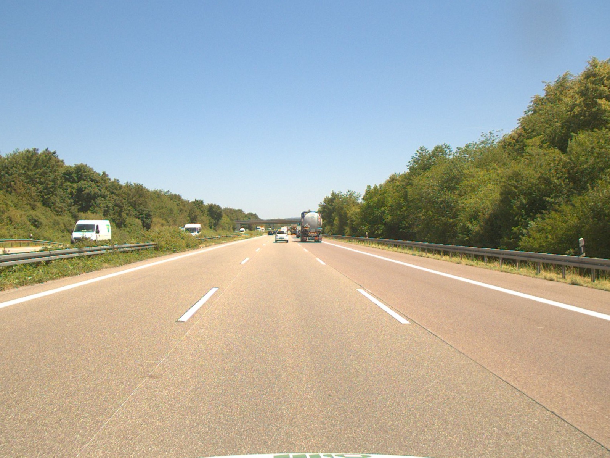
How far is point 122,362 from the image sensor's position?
7041mm

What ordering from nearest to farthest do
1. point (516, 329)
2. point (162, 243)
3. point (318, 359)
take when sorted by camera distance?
point (318, 359), point (516, 329), point (162, 243)

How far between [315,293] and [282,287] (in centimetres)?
167

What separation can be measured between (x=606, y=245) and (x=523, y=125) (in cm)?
2610

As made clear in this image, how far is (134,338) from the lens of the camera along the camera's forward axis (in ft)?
28.0

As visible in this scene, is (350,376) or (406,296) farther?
(406,296)

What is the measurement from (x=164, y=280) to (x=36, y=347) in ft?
34.8

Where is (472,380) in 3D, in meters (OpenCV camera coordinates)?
(1.72, 1.49, 6.38)

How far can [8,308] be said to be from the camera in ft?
38.5

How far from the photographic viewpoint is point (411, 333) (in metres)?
9.23

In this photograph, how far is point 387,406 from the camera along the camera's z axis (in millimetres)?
5423

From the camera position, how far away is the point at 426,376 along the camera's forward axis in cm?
650

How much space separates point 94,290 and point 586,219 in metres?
22.0

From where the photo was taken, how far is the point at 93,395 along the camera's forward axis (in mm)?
5632

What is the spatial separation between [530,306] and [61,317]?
30.0 feet

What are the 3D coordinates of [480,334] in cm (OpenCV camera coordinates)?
(262, 150, 928)

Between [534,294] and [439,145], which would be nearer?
[534,294]

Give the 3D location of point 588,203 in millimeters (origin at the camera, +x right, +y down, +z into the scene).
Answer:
(13656, -1174, 29997)

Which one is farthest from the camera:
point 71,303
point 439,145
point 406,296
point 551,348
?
point 439,145

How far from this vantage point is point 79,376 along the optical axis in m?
6.38

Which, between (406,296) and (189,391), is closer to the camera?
(189,391)

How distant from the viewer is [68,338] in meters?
8.51

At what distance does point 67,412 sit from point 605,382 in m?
5.20
